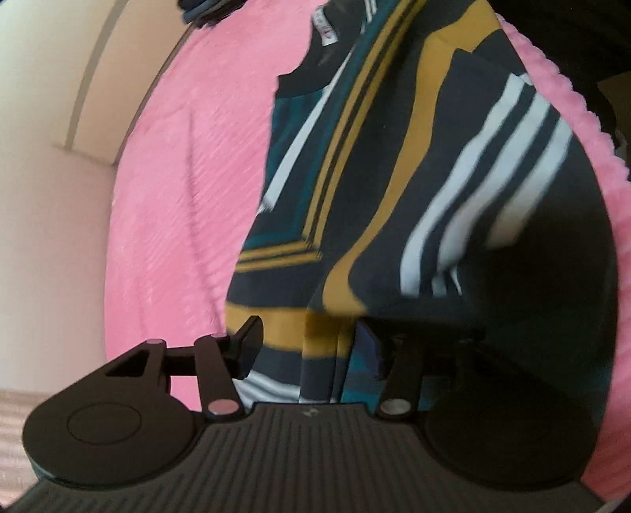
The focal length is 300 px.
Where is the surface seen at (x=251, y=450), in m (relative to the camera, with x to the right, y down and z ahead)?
(-0.013, 0.041, 0.052)

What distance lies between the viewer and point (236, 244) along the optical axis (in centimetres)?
31.9

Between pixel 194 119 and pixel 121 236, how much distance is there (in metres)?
0.618

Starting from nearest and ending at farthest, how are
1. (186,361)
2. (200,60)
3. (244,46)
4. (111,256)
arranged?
(186,361)
(244,46)
(200,60)
(111,256)

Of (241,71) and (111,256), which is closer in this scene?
(241,71)

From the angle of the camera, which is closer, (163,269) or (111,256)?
(163,269)

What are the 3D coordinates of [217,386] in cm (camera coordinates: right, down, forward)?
(-2.5, 3.4, 7.1)

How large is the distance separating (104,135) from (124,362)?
160.3 centimetres

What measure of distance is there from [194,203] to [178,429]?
0.420 meters

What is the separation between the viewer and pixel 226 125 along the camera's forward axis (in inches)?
15.34

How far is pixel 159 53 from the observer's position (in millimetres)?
862

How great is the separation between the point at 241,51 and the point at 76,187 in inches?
55.01

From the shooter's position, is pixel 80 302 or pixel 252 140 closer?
pixel 252 140

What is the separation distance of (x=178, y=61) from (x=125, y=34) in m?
0.307

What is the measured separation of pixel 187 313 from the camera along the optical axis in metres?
0.394

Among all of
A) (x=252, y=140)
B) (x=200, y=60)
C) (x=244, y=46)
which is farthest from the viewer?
(x=200, y=60)

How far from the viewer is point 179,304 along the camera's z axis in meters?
0.420

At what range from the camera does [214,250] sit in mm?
356

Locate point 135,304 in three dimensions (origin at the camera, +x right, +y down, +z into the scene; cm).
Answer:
(-42.8, 11.6, 62.6)

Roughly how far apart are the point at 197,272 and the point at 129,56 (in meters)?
1.106

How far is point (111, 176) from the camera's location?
4.582 feet

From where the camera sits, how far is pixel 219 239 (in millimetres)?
351

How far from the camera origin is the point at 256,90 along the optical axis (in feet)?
1.129
